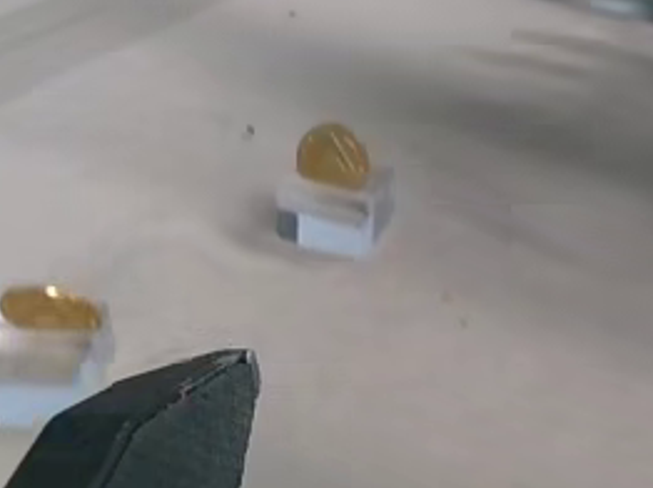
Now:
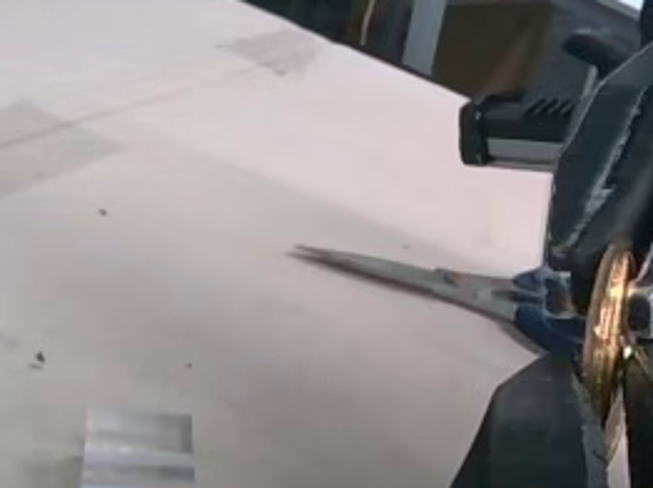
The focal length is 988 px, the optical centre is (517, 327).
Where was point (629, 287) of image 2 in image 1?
moved
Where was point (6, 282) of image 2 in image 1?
[216, 73]
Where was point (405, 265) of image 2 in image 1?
[579, 34]
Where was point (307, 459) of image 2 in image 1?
[493, 195]
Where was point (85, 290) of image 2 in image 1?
[284, 75]
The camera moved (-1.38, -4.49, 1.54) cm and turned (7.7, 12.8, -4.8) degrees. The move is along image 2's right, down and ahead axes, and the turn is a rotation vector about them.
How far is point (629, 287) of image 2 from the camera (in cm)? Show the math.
Match in image 1: it moved, so can't triangulate
Depth by eye ~ 10.0 cm
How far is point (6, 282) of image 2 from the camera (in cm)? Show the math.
Match in image 1: (216, 73)
Lens distortion: too large to triangulate
Depth by eye ~ 33.2 cm
